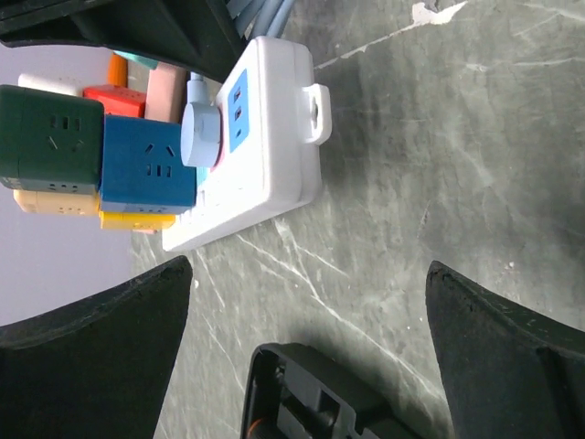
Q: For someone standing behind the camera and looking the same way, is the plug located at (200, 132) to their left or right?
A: left
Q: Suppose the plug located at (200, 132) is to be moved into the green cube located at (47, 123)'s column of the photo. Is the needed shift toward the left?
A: yes
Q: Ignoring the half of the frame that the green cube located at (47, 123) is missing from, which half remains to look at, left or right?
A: left
